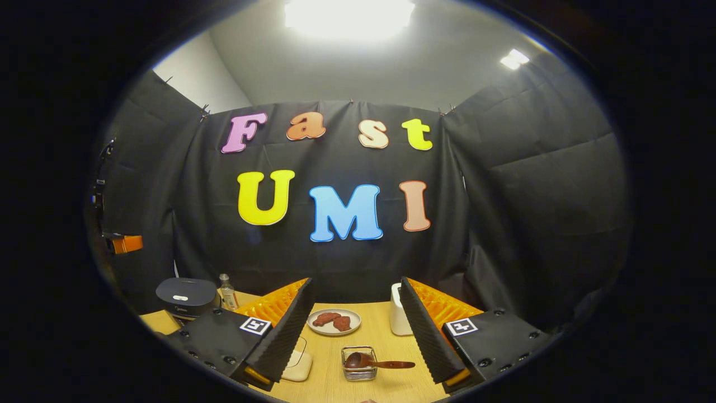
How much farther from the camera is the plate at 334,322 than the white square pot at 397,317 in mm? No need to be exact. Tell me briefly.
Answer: My estimate is 105 mm.
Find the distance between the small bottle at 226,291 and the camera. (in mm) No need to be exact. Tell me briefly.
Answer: Maybe 492 mm.
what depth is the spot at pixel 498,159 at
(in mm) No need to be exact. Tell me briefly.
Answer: 711 mm or so.
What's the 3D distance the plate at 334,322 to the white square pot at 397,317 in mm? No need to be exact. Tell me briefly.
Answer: They're about 261 mm apart.
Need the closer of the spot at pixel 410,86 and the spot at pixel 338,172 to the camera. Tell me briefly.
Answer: That's the spot at pixel 338,172.
